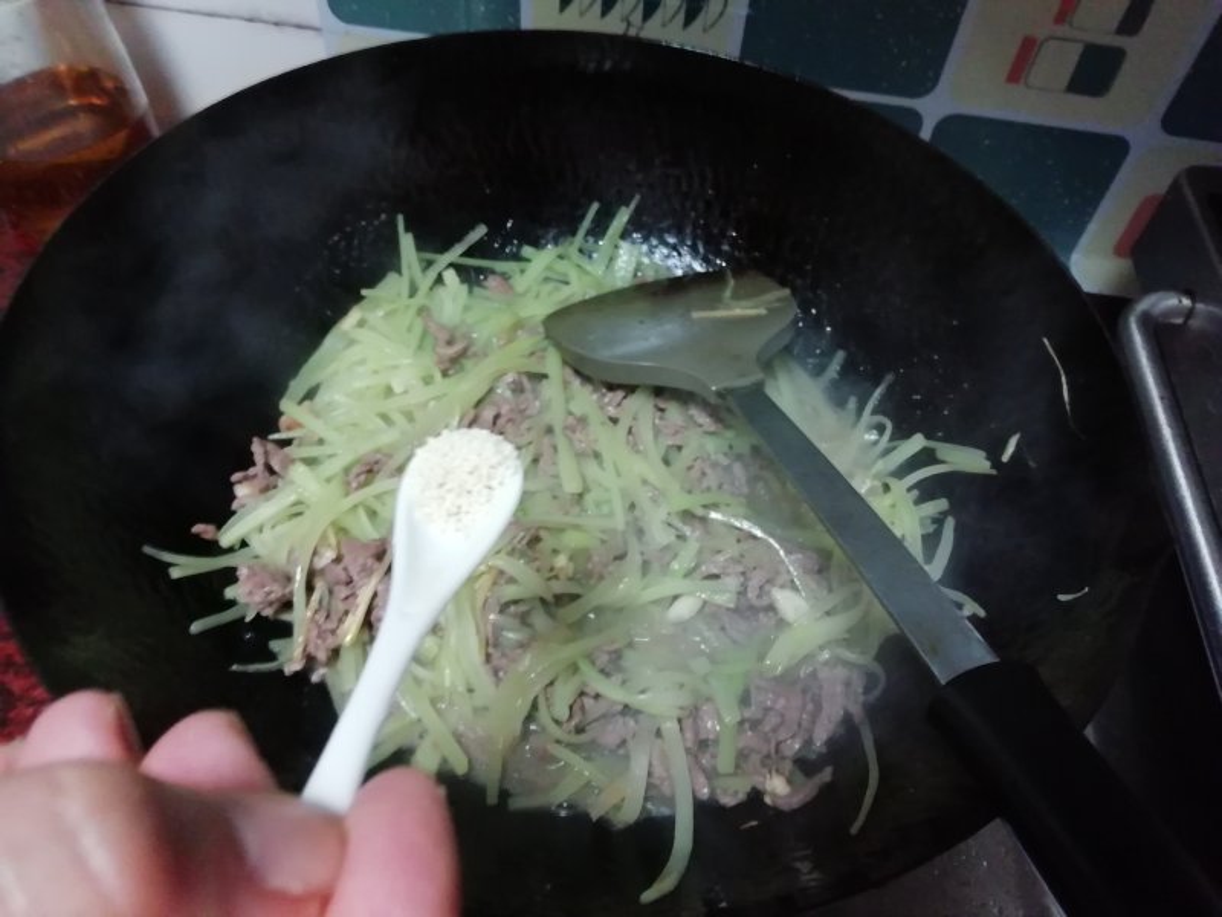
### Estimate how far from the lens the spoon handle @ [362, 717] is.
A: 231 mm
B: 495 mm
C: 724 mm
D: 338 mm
A: 231 mm

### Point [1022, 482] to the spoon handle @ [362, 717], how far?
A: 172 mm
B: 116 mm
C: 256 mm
A: 172 mm

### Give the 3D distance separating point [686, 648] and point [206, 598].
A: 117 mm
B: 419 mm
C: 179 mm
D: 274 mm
A: 117 mm

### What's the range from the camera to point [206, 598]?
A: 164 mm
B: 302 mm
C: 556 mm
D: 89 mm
B: 302 mm

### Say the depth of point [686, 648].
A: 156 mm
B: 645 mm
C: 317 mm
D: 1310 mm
C: 317 mm

